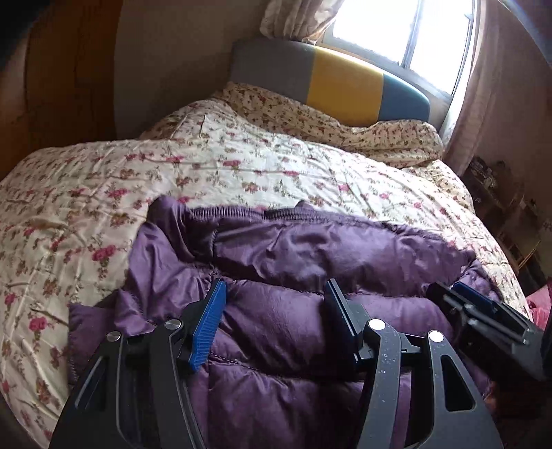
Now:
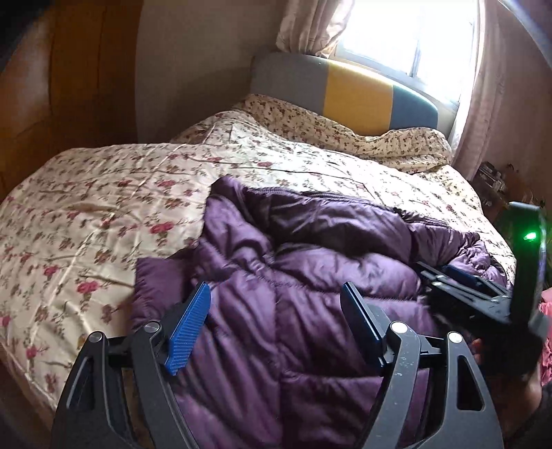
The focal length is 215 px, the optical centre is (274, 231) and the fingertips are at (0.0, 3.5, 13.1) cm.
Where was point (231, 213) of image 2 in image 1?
[161, 249]
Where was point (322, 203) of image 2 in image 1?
[285, 225]
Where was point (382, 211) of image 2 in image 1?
[367, 229]
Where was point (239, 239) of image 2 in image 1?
[164, 286]
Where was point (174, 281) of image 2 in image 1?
[95, 337]
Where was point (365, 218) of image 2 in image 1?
[343, 241]
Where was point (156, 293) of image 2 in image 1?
[80, 353]
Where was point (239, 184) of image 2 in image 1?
[179, 205]
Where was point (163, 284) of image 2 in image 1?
[86, 341]
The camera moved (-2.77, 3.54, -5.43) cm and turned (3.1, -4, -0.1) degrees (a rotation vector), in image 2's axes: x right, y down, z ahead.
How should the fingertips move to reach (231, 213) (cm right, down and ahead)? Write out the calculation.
Match in image 1: (161, 249)
Lens distortion: too large to triangulate
Estimated depth ≈ 17.9 cm
Right of the camera = (x - centre x) × depth / focal length = (231 - 274) × 17.9 / 215 = -3.6 cm
Down from the camera = (y - centre y) × depth / focal length = (213 - 231) × 17.9 / 215 = -1.5 cm
Offset = (right, down, depth) - fingertips = (-3.6, -1.5, 17.9) - (0.0, 3.5, 13.1) = (-3.6, -5.0, 4.8) cm
Would closing now pinch that exact spot? no
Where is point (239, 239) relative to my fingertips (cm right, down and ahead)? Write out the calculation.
Match in image 1: (164, 286)
Lens distortion: too large to triangulate
Estimated depth ≈ 16.1 cm
Right of the camera = (x - centre x) × depth / focal length = (239 - 274) × 16.1 / 215 = -2.6 cm
Down from the camera = (y - centre y) × depth / focal length = (239 - 231) × 16.1 / 215 = 0.6 cm
Offset = (right, down, depth) - fingertips = (-2.6, 0.6, 16.1) - (0.0, 3.5, 13.1) = (-2.6, -2.9, 3.0) cm
Would closing now pinch that exact spot? no
